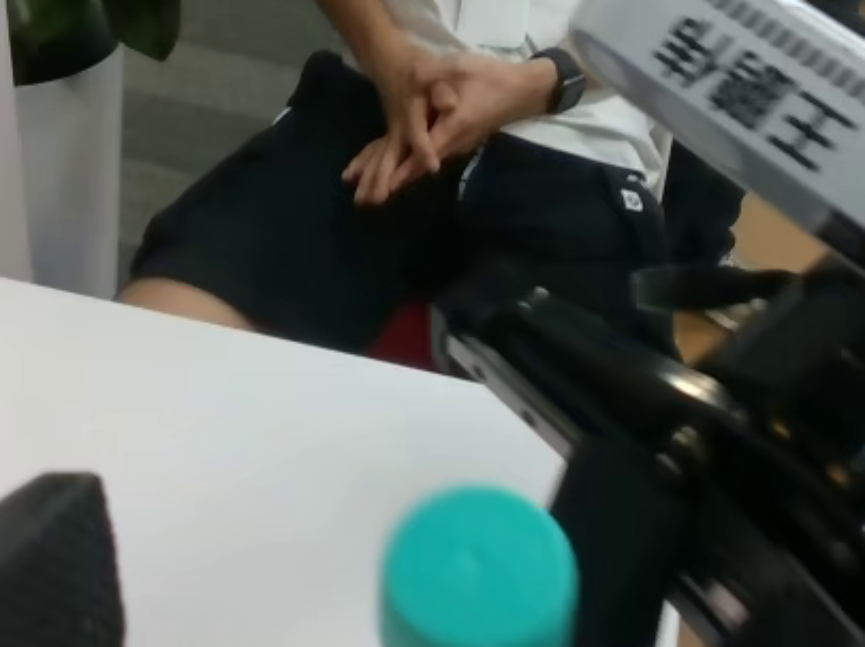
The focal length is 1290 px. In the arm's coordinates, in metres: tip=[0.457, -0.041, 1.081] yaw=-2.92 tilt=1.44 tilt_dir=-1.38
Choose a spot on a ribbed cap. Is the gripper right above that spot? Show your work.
Ribbed cap: pixel (479, 594)
Spot straight below the gripper: below the picture
Gap right in the picture ~ -0.012 m
Gap up in the picture ~ 0.007 m
Picture right, in the arm's axes = (cos(yaw), sin(yaw)) = (cos(-2.92), sin(-2.92)) = (-0.976, -0.220)
Picture up, in the arm's axes = (-sin(yaw), cos(yaw)) = (0.220, -0.976)
Move = gap right * picture right + gap up * picture up = -0.012 * (-0.976, -0.220) + 0.007 * (0.220, -0.976) = (0.013, -0.004) m
Target = tip + move = (0.457, -0.041) + (0.013, -0.004) = (0.470, -0.045) m
Distance to move = sqrt(0.013**2 + (-0.004)**2) = 0.014 m
Lined up (within 0.02 m)? 0.014 < 0.02, so yes
